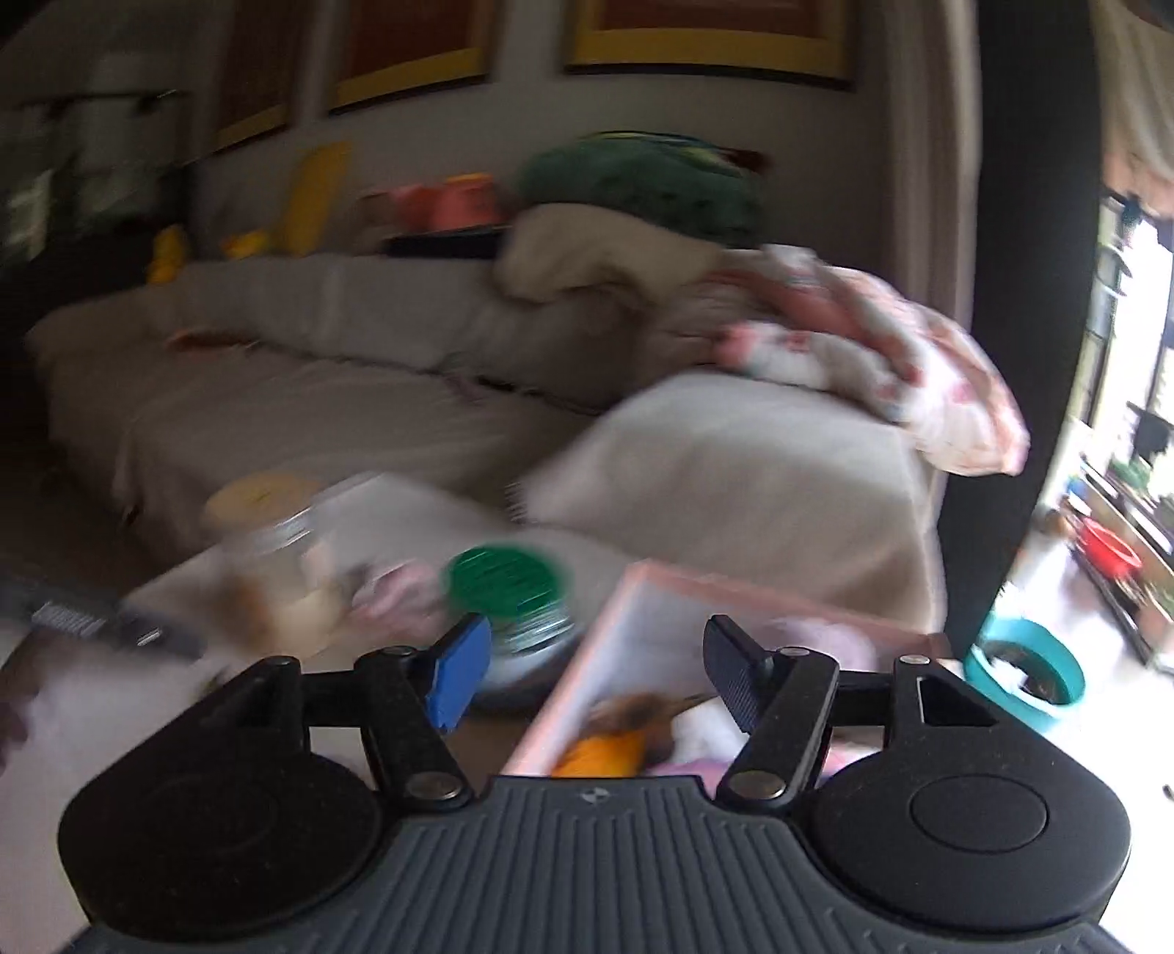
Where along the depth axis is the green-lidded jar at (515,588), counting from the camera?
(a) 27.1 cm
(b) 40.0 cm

(a) 27.1 cm

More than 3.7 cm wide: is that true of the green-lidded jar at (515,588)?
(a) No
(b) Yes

(b) Yes

